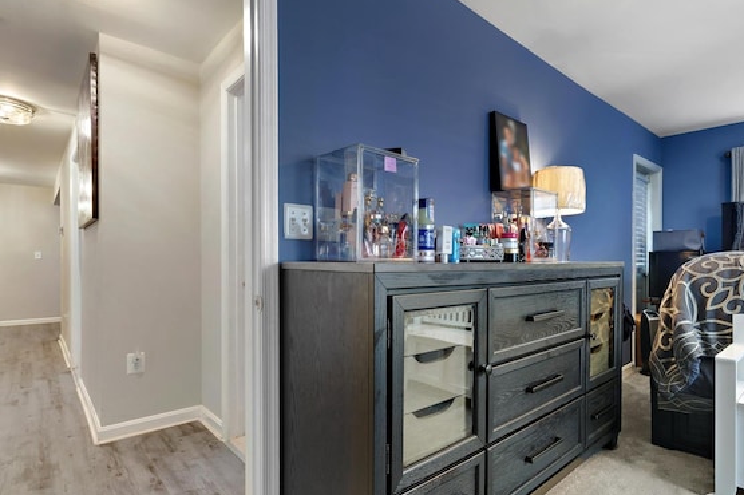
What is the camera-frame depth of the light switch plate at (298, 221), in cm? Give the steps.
Edge pixels: (298, 203), (298, 240)
Physical size parallel to the image plane ≈ 13.1 cm
Size in pixels = 240 - 203 = 37 px
Focal length ≈ 400 px
Depth = focal length × physical size / size in pixels = 400 × 13.1 / 37 = 141.6 cm
